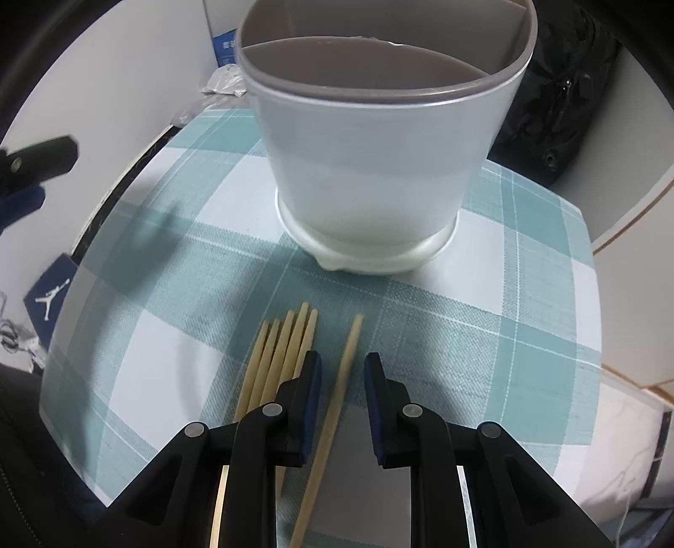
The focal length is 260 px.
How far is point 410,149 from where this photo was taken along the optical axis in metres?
0.065

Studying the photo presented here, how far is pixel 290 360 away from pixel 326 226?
0.067m

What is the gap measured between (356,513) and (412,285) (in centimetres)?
13.0

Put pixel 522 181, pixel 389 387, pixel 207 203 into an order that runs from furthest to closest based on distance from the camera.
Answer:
1. pixel 522 181
2. pixel 207 203
3. pixel 389 387

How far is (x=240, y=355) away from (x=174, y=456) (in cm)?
8.0

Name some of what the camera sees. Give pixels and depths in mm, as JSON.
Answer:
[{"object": "desk", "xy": [527, 328], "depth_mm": 135}, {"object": "single chopstick", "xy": [343, 379], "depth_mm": 124}]

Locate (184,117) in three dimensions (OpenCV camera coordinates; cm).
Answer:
(-66.1, -72.6, 74.0)

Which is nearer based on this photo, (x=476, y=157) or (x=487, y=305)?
(x=476, y=157)

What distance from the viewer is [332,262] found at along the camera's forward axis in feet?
0.429

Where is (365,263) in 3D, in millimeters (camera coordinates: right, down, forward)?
(11, -15, 131)

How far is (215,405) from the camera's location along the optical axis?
0.381 ft

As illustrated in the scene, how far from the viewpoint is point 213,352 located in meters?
0.127

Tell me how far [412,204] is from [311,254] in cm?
6.6

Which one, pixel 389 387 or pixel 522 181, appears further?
pixel 522 181

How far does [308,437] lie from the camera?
7.2cm

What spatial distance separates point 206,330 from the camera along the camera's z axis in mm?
131

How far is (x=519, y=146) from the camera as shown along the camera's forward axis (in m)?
0.258

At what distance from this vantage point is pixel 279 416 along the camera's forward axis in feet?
0.235
